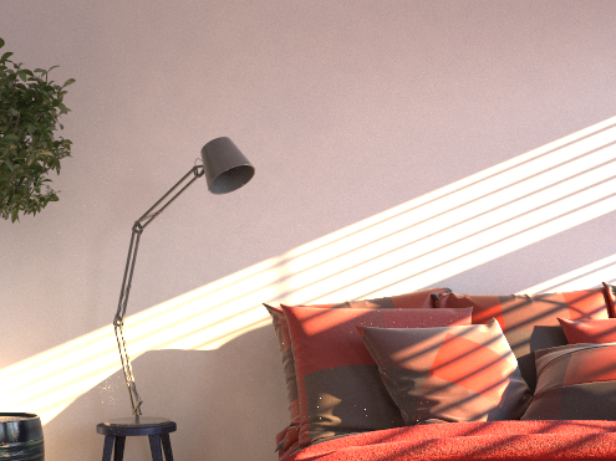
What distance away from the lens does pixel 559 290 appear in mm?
4719

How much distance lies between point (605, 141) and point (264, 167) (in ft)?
4.63

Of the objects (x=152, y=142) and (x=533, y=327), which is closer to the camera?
(x=533, y=327)

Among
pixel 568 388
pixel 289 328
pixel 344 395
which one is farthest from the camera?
pixel 289 328

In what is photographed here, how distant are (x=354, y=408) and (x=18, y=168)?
61.7 inches

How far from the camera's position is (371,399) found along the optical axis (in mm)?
3963

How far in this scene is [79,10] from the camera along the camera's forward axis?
16.0ft

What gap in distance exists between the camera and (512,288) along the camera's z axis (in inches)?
186

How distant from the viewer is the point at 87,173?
4843mm

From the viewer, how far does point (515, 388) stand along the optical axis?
13.0ft

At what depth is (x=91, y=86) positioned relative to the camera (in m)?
4.86

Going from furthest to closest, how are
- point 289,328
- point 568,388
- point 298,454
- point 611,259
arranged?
point 611,259, point 289,328, point 568,388, point 298,454

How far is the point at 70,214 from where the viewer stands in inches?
190

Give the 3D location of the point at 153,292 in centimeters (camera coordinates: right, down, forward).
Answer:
(-68, 27, 480)

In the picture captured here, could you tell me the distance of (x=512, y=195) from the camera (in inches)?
187

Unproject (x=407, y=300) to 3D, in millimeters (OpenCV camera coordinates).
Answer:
(401, 284, 4512)

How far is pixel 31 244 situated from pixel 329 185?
134 cm

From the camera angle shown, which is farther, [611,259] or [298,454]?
[611,259]

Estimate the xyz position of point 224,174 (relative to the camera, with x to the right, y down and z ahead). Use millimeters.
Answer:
(-323, -214, 4295)

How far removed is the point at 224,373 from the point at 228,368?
0.09ft

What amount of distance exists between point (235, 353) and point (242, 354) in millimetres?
28

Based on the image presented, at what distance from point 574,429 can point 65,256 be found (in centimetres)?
257
